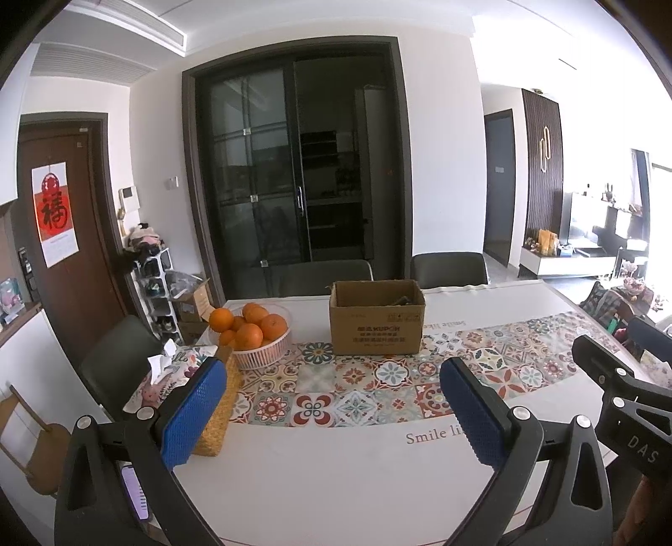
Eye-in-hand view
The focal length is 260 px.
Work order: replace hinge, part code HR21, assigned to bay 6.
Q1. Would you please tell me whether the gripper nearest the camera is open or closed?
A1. It is open.

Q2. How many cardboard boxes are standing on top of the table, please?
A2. There is one cardboard box on the table.

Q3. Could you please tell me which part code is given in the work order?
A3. The part code given is HR21.

Q4. Judging by depth only, is the spot at pixel (258, 259) nearer to the viewer than the brown cardboard box at (376, 318)?
A4. No.

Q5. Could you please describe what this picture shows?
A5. It shows a home dining area where a table with a patterned runner holds a cardboard box and a basket of orange fruit, with black gripper jaws in the foreground and doors and a bright living area behind.

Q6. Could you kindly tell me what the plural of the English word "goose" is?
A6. The plural of "goose" is "geese".

Q7. Tell me the depth offset from the spot at pixel (121, 341) to the spot at pixel (268, 111). Use m.
A7. 0.80

Q8. Camera-wise, the spot at pixel (206, 370) or the spot at pixel (222, 247), which is closer?
A8. spot at pixel (206, 370)

Q9. I'd like the distance from the camera to the spot at pixel (434, 272). Use m.
A9. 1.01

